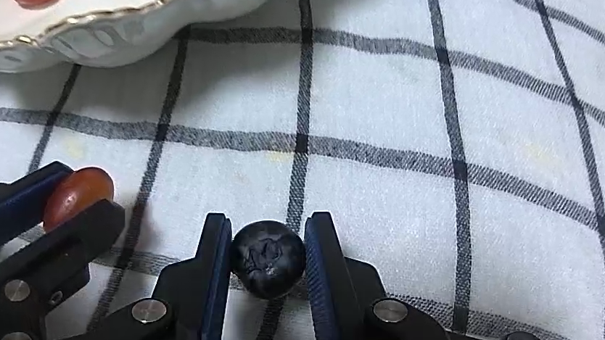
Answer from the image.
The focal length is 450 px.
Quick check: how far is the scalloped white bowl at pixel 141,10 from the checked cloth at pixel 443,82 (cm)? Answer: roughly 11.9 centimetres
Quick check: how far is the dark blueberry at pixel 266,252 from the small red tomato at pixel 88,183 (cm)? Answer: roughly 6.2 centimetres
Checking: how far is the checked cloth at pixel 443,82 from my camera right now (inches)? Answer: roughly 6.8 inches
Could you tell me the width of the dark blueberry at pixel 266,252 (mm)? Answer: roughly 21 millimetres
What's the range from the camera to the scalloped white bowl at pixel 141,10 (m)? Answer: roughly 0.137 metres
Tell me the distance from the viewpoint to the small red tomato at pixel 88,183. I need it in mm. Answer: roughly 134 millimetres
